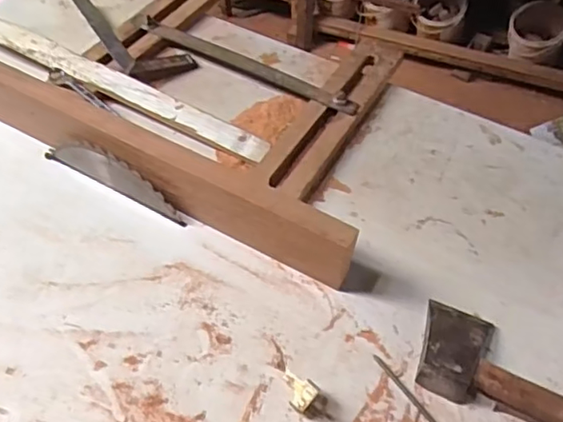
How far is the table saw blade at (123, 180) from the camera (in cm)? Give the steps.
Endpoints: (45, 153), (185, 223)
True span ≈ 19.8 cm
Apparent span = √((185 - 45)² + (223 - 153)²) = 157 px
Focal length ≈ 580 px
Depth = focal length × true span / apparent span = 580 × 19.8 / 157 = 73.1 cm
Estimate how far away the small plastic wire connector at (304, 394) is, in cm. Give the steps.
Endpoints: (284, 372), (316, 398)
True span ≈ 4.3 cm
Apparent span = √((316 - 284)² + (398 - 372)²) = 41 px
Depth = focal length × true span / apparent span = 580 × 4.3 / 41 = 60.8 cm
